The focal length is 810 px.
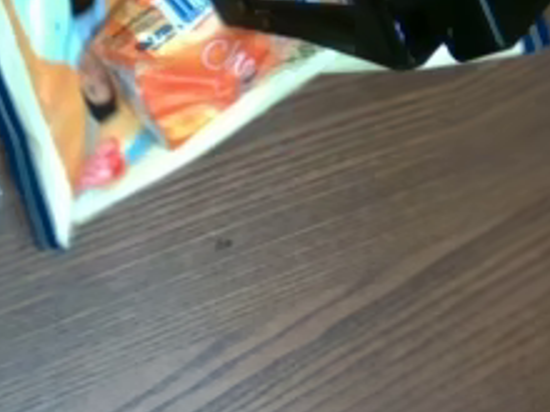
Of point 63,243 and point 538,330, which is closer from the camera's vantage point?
point 63,243

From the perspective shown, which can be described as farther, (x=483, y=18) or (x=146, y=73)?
(x=146, y=73)

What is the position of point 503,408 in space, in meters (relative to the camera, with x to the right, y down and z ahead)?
(0.116, 0.105, 0.434)

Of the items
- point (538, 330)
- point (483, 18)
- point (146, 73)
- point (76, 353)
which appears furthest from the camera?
point (538, 330)

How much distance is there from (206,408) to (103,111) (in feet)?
0.477

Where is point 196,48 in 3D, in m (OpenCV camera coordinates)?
(-0.029, -0.055, 0.292)

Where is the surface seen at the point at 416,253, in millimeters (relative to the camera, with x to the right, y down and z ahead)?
(64, 23, 396)

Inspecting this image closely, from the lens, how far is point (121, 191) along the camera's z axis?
0.321 metres

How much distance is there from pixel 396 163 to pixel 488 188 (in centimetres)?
5.2

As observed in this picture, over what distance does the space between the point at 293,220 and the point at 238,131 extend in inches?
1.89

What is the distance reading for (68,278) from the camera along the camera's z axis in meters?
0.329

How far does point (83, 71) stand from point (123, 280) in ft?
0.302

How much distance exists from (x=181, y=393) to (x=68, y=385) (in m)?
0.052

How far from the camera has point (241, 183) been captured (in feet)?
1.161

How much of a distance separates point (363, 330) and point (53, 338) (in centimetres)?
14.7

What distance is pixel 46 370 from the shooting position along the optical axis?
331 mm

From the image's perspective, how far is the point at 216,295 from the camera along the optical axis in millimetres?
357

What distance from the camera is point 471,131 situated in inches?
15.60

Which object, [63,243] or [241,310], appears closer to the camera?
[63,243]

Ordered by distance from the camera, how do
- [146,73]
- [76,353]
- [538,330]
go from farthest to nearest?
[538,330], [76,353], [146,73]

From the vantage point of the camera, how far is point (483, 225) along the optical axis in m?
0.409

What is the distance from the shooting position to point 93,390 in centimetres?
34.1

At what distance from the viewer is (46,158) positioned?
0.291 metres
